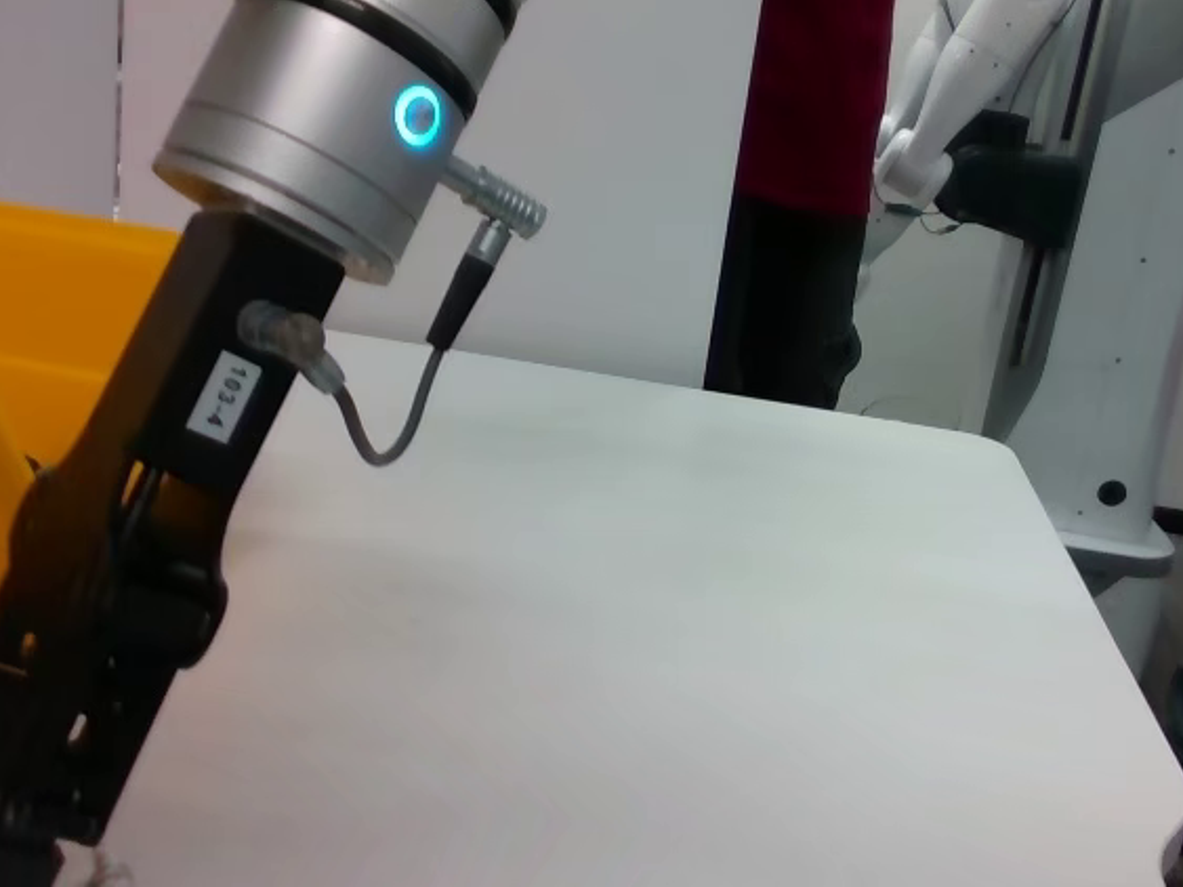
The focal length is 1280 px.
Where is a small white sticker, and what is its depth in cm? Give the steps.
Location: (232, 398)
Edges: (205, 435), (243, 360)
Size in pixels = √((243 - 205)² + (435 - 360)²) = 84 px
True size ≈ 1.7 cm
Distance = focal length × true size / size in pixels = 1280 × 1.7 / 84 = 25.9 cm
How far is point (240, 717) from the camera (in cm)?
40.2
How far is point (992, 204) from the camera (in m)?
1.975
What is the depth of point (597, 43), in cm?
80.4
